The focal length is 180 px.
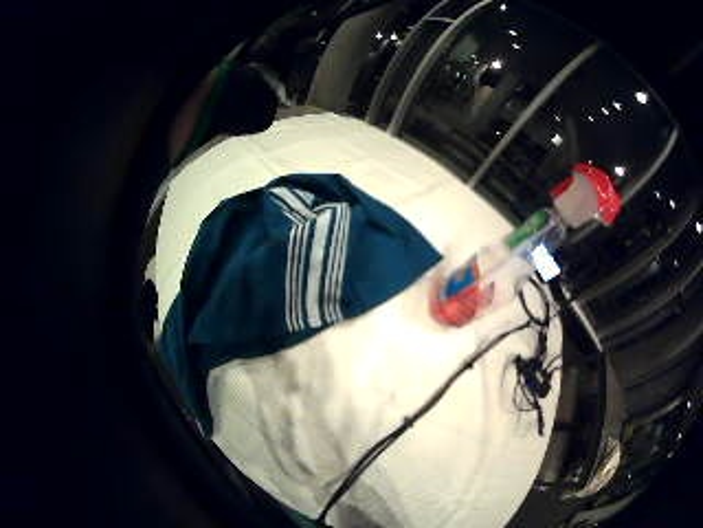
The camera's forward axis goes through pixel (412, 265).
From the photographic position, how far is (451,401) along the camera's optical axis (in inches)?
8.15

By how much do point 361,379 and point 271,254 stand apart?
178mm

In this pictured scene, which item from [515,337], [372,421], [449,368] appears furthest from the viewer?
[515,337]

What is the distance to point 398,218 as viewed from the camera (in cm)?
33.5

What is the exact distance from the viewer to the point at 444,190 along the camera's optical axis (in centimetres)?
52.0

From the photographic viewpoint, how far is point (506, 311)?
1.129ft

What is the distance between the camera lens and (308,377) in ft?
0.532

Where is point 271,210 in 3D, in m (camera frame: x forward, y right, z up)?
(0.197, -0.201, 0.080)

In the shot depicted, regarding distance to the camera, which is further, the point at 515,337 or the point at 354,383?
the point at 515,337

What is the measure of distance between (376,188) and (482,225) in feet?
1.007

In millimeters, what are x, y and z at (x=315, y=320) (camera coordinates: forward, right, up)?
(196, -120, -66)

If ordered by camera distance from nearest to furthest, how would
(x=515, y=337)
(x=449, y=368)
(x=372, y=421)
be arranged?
(x=372, y=421) → (x=449, y=368) → (x=515, y=337)

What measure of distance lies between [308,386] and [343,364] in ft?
0.176

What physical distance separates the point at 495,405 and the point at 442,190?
0.551 m

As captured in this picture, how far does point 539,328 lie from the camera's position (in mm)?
363

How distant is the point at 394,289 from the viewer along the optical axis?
0.268m

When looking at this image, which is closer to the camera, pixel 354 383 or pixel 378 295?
pixel 354 383

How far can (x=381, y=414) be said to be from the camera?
0.168 m

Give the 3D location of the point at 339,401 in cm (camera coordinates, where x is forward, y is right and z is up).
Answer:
(16.0, -8.5, -15.8)

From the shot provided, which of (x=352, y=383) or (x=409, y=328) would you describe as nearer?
(x=352, y=383)

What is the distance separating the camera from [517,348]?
1.006ft

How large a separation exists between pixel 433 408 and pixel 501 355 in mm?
168

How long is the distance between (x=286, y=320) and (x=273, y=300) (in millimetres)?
30
